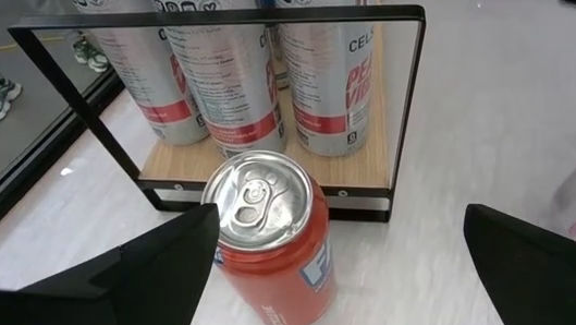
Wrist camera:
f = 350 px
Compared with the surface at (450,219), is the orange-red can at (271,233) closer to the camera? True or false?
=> true
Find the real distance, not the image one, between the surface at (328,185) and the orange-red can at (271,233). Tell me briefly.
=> Just about 4.4 inches.
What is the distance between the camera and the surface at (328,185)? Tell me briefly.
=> That's 10.1 inches.
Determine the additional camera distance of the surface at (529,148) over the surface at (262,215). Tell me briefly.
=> 5.8 inches.
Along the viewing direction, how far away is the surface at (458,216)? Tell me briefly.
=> The surface at (458,216) sits about 10.9 inches away.
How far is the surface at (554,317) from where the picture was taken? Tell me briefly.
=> 2.7 inches, roughly.
